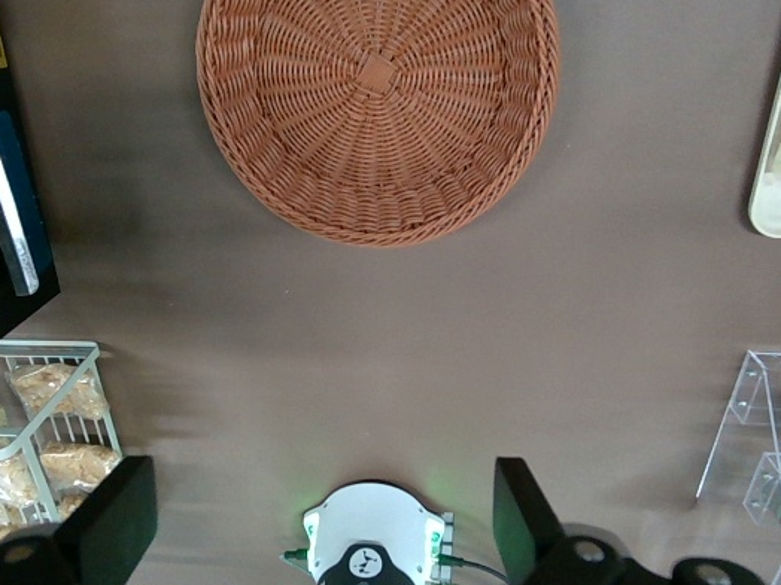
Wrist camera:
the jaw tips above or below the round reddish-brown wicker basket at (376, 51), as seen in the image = below
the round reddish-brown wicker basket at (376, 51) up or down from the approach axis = up
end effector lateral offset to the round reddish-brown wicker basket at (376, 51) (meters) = right: 0.018
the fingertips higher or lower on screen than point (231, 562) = higher
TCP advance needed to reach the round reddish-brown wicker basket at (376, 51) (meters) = 0.368
